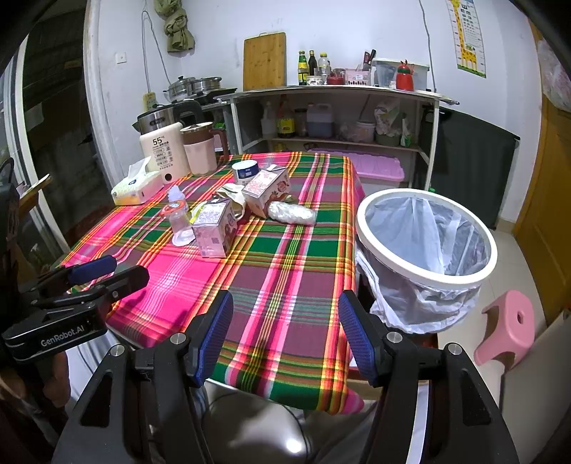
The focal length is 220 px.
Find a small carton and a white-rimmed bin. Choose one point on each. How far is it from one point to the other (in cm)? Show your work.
Small carton: at (270, 184), depth ≈ 31.1 cm
White-rimmed bin: at (427, 255), depth ≈ 38.3 cm
Difference across the image ≈ 33.4 cm
Depth difference = 38.3 - 31.1 = 7.2 cm
Total distance = √(difference across the image² + depth difference²) = √(33.4² + 7.2²) = 34.2 cm
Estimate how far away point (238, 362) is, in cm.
16.5
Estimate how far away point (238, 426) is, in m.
0.440
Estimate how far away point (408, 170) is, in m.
1.220
